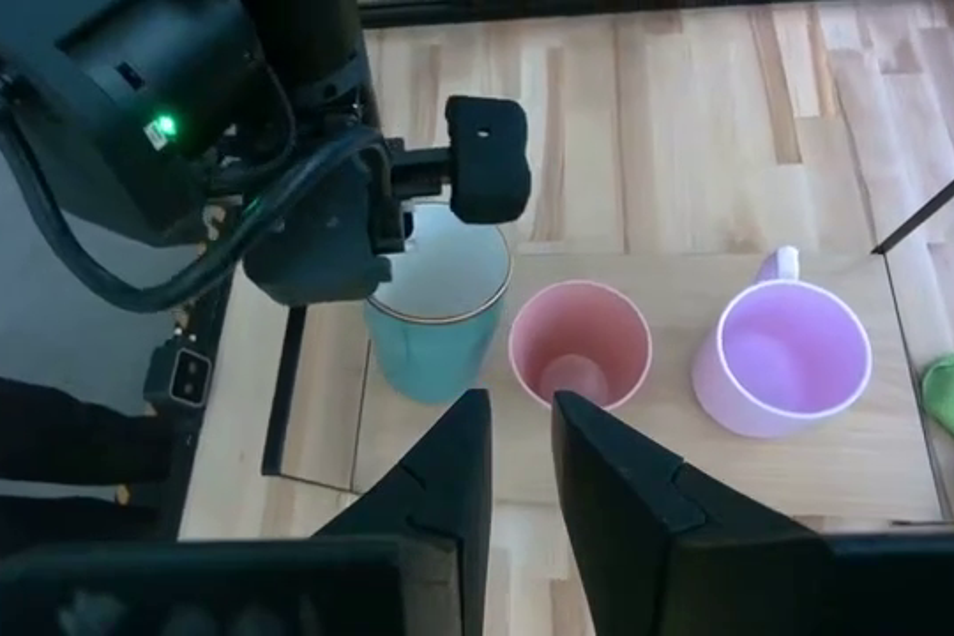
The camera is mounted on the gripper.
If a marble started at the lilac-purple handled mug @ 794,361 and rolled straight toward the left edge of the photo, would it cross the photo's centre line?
yes
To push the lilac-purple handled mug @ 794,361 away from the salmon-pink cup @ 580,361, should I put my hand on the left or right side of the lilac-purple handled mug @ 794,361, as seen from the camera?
left
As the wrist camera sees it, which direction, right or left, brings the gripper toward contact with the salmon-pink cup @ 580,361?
right
